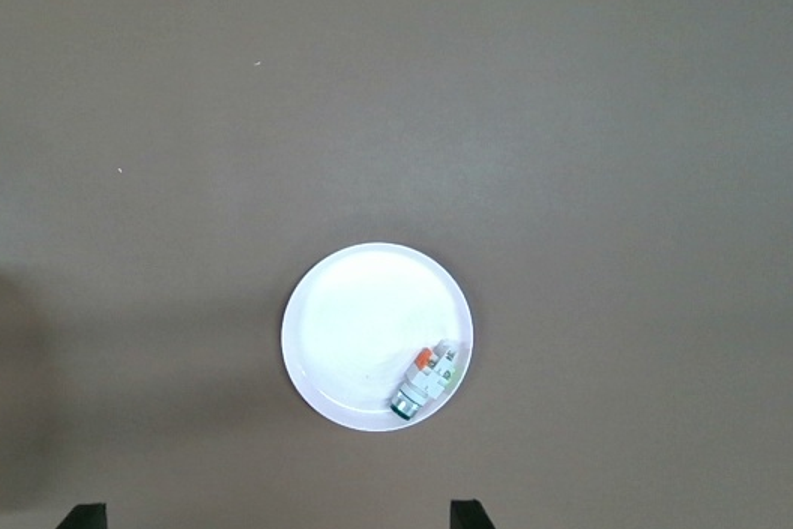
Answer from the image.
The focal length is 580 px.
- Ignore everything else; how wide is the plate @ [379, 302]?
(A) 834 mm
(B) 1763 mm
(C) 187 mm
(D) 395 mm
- C
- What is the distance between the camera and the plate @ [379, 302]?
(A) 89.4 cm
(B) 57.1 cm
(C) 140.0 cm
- B
